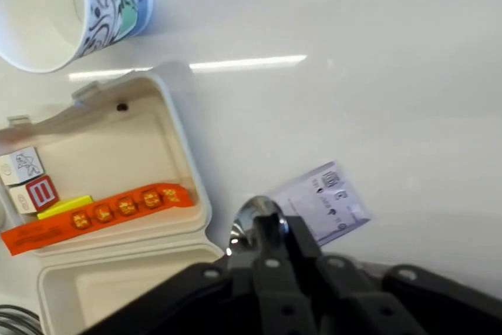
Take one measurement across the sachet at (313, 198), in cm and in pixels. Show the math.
Real size: about 6.2 cm
Edges: (301, 176), (335, 239)
Size in pixels = sqrt((335 - 301)^2 + (239 - 176)^2) = 72 px
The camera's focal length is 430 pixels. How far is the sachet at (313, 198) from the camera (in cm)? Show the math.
Distance from the camera = focal length * real size / size in pixels = 430 * 6.2 / 72 = 37.0 cm
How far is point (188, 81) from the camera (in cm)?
36.2
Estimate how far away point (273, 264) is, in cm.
12.7
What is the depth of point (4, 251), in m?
0.54
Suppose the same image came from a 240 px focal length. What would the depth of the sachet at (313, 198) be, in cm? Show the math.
Distance from the camera = focal length * real size / size in pixels = 240 * 6.2 / 72 = 20.7 cm
